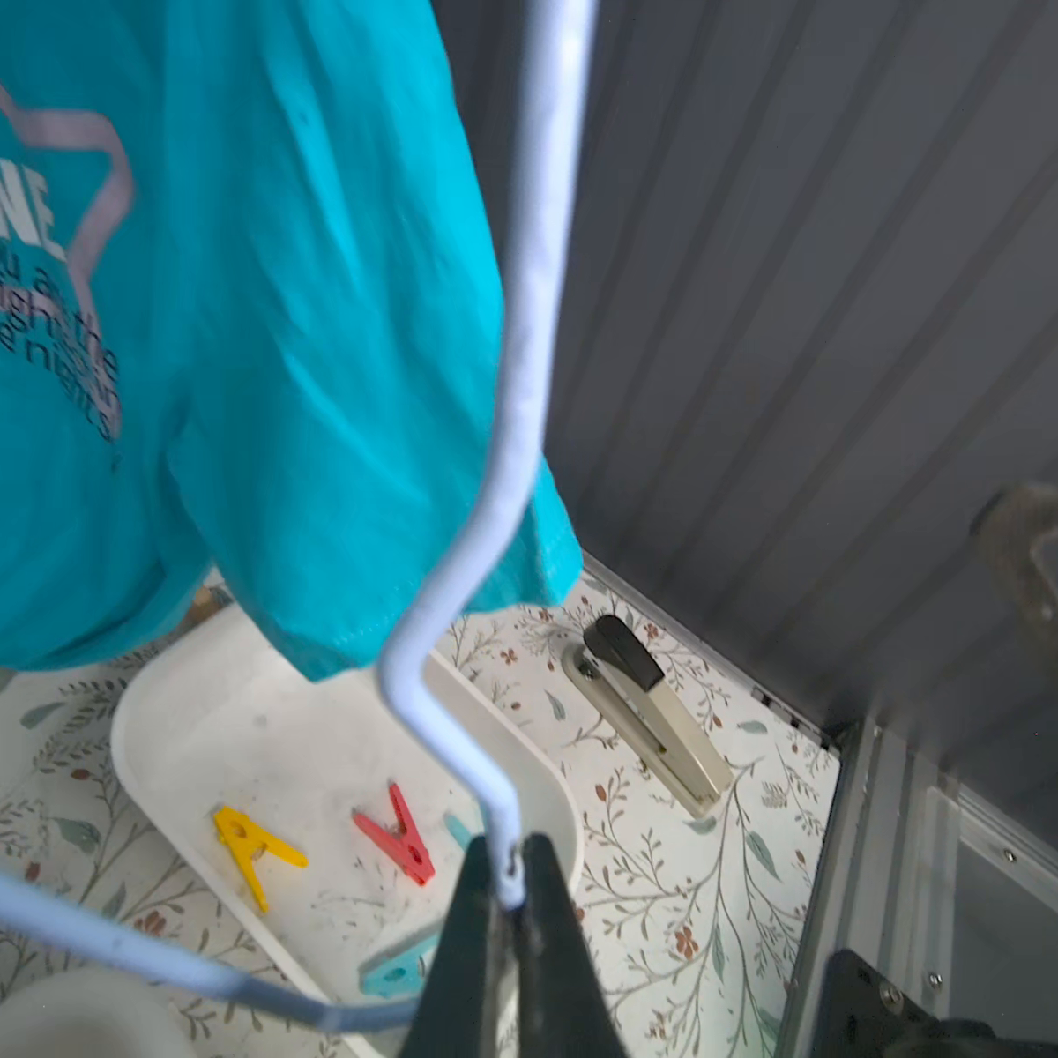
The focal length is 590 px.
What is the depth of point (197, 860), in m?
0.269
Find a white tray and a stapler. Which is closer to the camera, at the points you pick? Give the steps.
White tray: pixel (268, 743), depth ≈ 37.1 cm
Stapler: pixel (614, 670), depth ≈ 45.6 cm
Compare the depths: 37.1 < 45.6
Closer to the camera: white tray
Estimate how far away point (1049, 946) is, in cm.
44.6
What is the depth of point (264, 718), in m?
0.379
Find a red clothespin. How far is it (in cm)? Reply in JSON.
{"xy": [403, 846], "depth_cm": 35.1}
